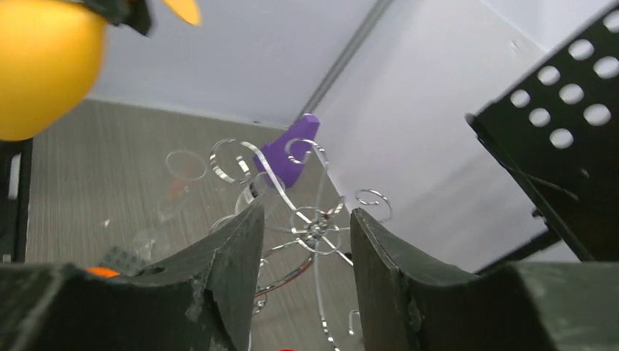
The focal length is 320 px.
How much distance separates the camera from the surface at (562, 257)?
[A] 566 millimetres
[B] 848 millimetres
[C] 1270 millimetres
[A] 566 millimetres

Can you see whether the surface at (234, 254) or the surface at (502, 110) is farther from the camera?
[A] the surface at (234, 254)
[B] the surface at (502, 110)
[B] the surface at (502, 110)

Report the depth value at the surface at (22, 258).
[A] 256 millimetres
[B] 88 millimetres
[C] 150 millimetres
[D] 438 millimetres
[D] 438 millimetres

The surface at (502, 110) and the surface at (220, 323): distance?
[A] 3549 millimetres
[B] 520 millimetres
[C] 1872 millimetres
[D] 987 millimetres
[B] 520 millimetres

